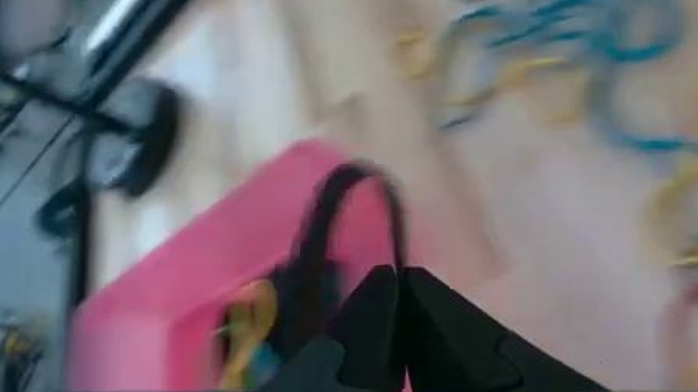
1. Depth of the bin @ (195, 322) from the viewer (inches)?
14.7 inches
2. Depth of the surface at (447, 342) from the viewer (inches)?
2.8 inches
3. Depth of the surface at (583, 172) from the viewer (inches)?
8.7 inches
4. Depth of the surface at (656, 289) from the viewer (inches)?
7.4 inches
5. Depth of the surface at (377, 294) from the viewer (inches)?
3.5 inches
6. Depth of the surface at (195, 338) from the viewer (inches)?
14.5 inches
